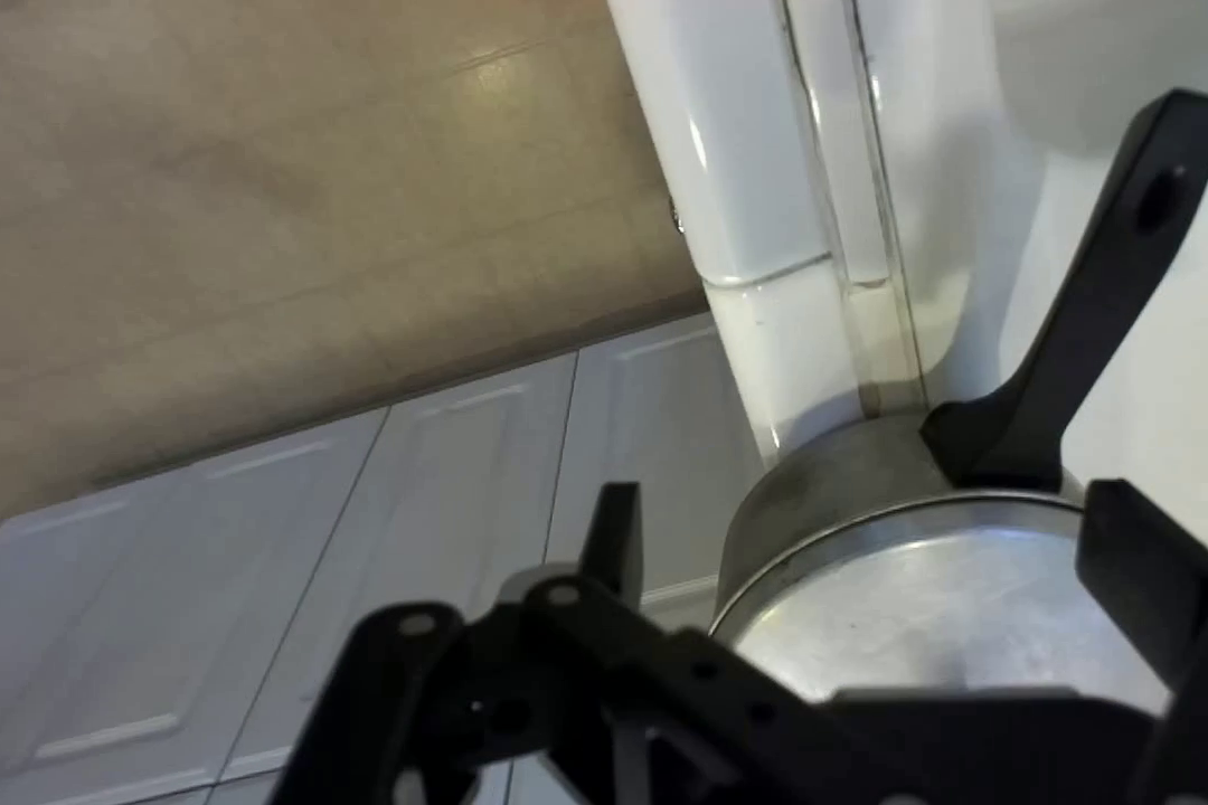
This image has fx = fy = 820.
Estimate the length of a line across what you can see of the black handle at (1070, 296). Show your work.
True size ≈ 11.0 cm
Endpoints: (976, 486), (1174, 91)
Size in pixels = √((1174 - 976)² + (486 - 91)²) = 442 px
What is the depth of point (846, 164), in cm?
23.1
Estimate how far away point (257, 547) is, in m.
1.050
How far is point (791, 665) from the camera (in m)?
0.245
